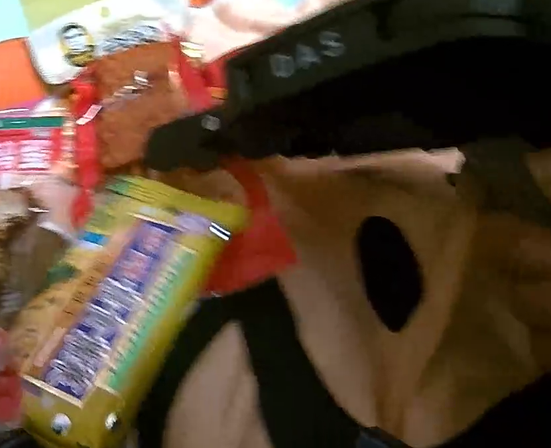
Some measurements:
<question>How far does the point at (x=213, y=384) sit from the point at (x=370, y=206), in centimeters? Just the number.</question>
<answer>10</answer>
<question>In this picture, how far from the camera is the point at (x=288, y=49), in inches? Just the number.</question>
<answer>5</answer>
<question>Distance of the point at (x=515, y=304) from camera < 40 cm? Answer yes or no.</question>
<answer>yes</answer>
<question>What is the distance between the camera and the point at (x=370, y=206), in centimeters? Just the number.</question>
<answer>21</answer>
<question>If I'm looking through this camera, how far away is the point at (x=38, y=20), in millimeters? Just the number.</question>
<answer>229</answer>
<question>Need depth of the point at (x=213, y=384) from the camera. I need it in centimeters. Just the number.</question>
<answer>16</answer>
